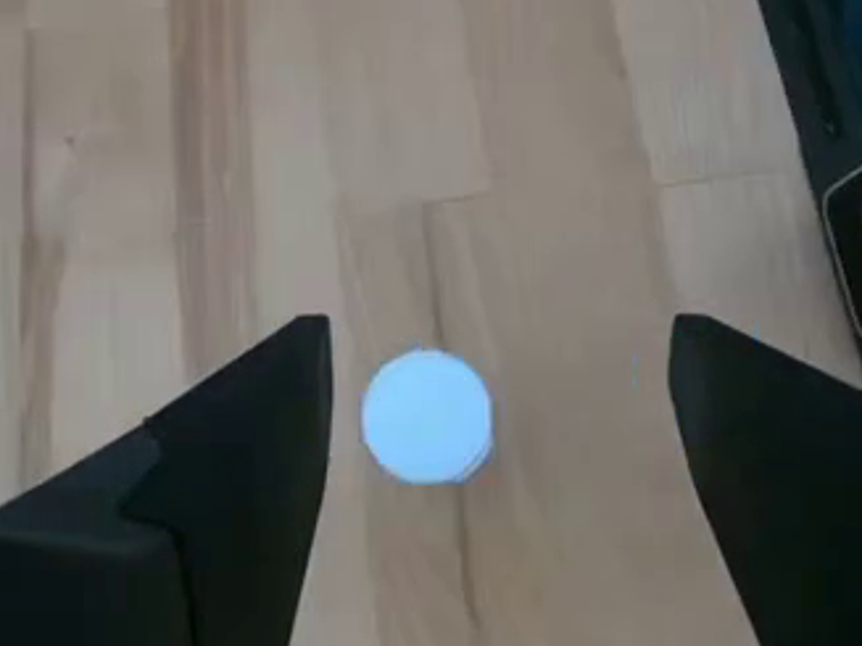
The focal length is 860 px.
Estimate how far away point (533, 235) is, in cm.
23.8
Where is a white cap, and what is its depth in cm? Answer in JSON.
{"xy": [425, 399], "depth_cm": 16.7}
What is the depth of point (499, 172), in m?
0.24
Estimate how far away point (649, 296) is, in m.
0.23
